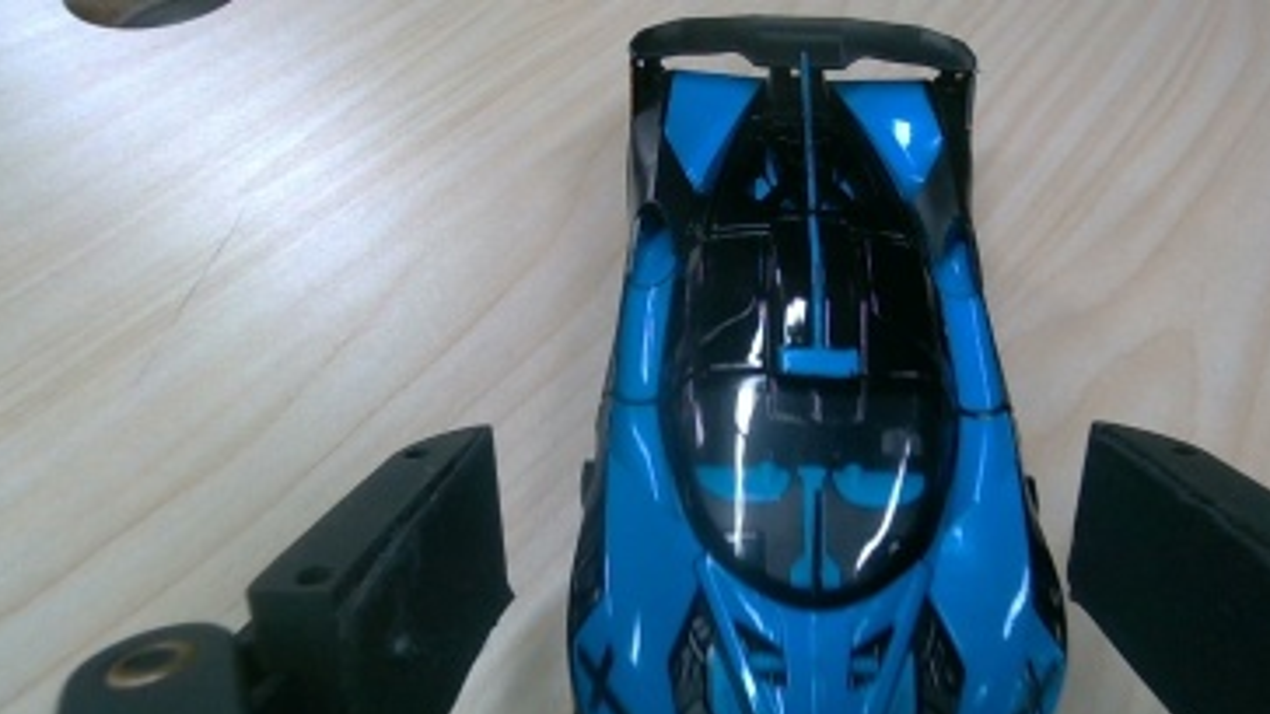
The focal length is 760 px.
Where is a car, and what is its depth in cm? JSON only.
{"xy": [820, 603], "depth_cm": 10.1}
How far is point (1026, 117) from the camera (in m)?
0.190
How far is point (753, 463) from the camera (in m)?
0.108
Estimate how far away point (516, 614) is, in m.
0.122
